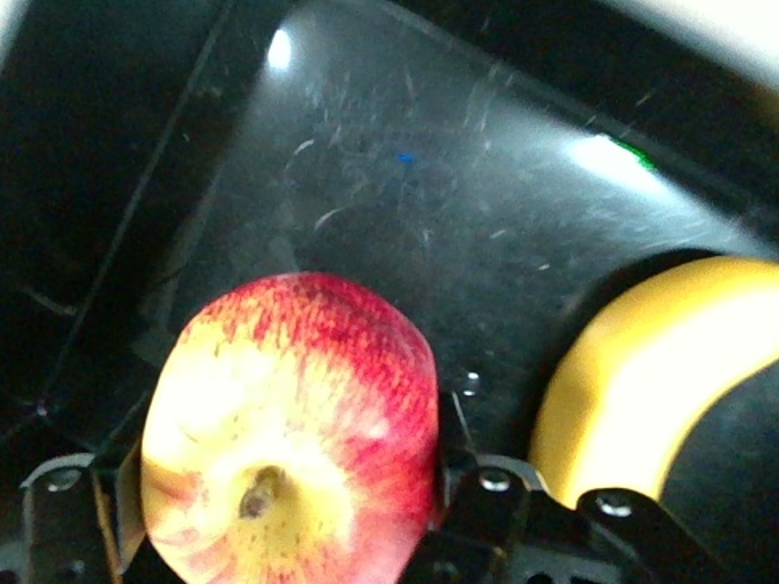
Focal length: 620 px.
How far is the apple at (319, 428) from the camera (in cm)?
13.0
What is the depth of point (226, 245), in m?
0.24
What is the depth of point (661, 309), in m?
0.19
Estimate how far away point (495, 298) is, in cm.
23.1
